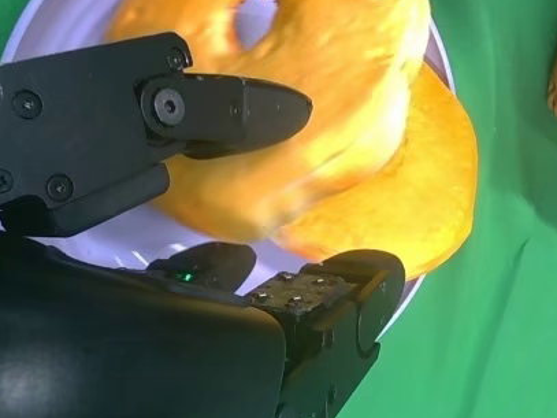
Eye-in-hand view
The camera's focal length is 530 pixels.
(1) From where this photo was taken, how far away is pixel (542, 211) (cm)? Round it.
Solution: 32 cm
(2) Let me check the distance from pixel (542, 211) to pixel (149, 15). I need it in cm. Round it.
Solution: 26 cm
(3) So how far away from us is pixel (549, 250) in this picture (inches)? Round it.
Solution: 13 in
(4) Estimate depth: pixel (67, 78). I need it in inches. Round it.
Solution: 4 in
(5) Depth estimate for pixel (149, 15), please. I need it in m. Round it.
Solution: 0.17 m
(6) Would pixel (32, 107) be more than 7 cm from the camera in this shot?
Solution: yes
